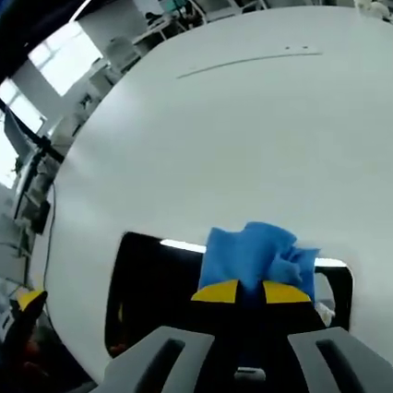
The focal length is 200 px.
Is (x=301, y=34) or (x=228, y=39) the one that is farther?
(x=228, y=39)

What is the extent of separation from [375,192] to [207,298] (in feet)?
0.480

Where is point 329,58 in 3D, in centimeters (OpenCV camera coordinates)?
(19.5, -22.6, 19.6)

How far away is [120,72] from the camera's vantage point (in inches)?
101.79

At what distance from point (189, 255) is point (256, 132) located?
0.140 metres

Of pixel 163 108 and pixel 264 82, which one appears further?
pixel 163 108

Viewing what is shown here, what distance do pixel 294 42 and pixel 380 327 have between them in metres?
0.454

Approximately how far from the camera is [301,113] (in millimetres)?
175

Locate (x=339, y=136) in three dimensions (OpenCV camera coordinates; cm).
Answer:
(13.2, -5.9, 14.1)

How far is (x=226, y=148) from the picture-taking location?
0.657ft

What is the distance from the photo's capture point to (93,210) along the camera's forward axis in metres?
0.286

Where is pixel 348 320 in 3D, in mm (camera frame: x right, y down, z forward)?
(92, 84, 78)

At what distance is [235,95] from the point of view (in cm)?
24.1

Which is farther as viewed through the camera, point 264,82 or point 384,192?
point 264,82

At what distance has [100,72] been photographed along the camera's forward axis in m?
3.259

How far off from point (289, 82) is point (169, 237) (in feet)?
0.795

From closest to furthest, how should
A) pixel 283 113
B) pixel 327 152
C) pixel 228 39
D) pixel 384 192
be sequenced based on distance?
pixel 384 192
pixel 327 152
pixel 283 113
pixel 228 39

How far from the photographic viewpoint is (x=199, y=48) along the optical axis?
44.4cm

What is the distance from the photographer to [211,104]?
0.836 ft

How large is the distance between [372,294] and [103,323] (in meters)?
0.274

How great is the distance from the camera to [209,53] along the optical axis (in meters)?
0.381

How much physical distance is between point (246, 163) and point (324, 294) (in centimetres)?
13.2

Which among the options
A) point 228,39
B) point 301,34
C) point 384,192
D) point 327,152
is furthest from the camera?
point 228,39
